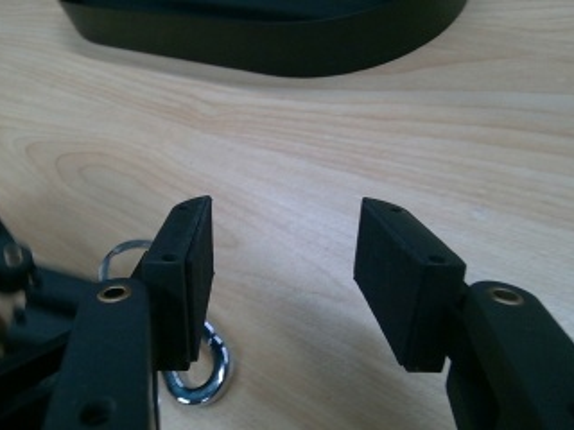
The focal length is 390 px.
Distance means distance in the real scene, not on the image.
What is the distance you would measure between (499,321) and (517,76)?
0.148 m

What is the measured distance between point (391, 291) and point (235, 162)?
0.358 feet

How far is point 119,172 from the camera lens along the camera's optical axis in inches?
7.30

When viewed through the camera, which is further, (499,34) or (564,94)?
(499,34)

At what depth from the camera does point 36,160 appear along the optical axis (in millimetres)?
205

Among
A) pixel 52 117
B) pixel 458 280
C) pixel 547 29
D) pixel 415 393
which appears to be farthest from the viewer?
pixel 52 117

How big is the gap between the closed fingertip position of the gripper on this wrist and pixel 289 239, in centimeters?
3.5

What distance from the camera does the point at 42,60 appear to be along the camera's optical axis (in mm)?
271

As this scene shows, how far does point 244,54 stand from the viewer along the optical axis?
20.2cm

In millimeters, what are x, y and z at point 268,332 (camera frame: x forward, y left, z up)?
(128, 6, -39)

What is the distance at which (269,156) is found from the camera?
0.569 feet

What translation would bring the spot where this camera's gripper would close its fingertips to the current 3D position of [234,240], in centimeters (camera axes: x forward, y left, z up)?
(3.8, 2.0, -0.4)

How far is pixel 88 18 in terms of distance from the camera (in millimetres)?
247

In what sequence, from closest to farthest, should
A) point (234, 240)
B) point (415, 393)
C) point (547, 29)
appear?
point (415, 393)
point (234, 240)
point (547, 29)

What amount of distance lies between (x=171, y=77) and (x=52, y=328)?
175 millimetres

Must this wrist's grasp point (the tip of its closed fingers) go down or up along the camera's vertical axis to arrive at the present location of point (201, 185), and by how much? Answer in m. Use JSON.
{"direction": "up", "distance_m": 0.020}

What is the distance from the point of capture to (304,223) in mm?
150

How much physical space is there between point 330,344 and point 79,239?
118 millimetres

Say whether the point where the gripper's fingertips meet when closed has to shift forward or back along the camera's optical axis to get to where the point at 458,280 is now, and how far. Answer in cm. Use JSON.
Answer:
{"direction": "back", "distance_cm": 3.8}

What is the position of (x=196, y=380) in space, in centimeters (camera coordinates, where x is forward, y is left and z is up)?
(12.3, 2.9, -5.3)

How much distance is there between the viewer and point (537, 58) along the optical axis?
0.178 metres

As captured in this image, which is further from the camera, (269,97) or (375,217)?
(269,97)

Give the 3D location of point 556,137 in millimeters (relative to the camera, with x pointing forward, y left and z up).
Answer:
(153, -100, 29)

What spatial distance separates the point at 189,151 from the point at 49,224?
7.4cm

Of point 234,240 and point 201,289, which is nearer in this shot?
point 201,289

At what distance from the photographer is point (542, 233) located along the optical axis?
0.132m

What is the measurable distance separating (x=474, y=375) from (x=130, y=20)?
9.81 inches
